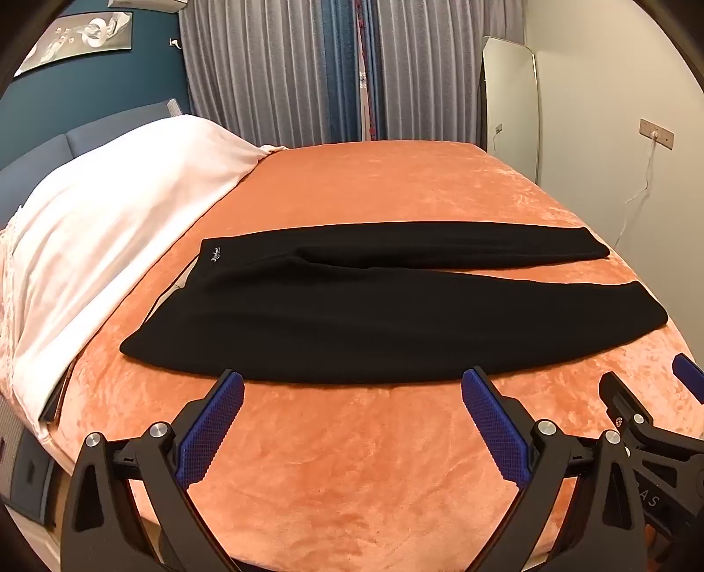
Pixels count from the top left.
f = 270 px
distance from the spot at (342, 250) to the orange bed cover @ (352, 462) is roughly 0.279 m
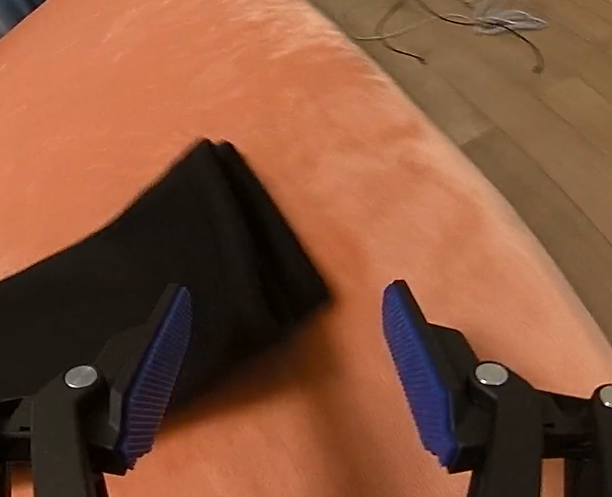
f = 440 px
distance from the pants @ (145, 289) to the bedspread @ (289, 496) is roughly 0.105 m
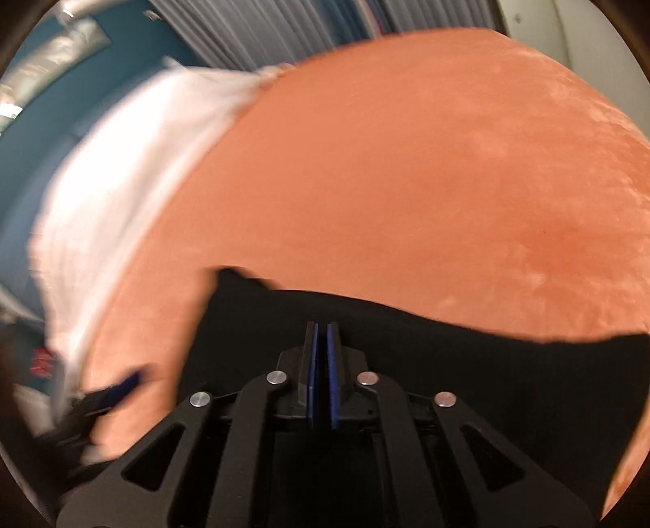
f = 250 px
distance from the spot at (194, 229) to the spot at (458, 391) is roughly 0.377 m
